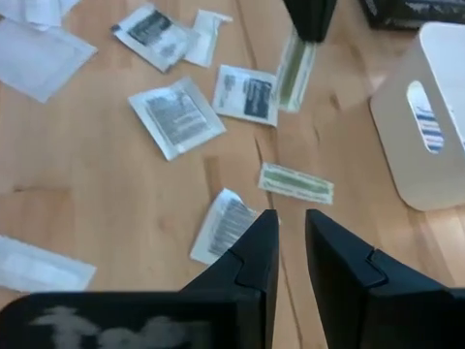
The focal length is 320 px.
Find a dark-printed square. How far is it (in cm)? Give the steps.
Pixel: (258, 87)
Endpoints: (246, 97), (270, 99)
Apparent size = √((270 - 246)² + (99 - 97)²) = 24 px
Real size ≈ 2.1 cm
Depth = focal length · real size / apparent size = 320 · 2.1 / 24 = 28.0 cm
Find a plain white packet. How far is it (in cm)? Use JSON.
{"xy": [23, 268], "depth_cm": 18.3}
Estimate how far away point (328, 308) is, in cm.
8.0
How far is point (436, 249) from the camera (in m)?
0.27
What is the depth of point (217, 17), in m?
0.29
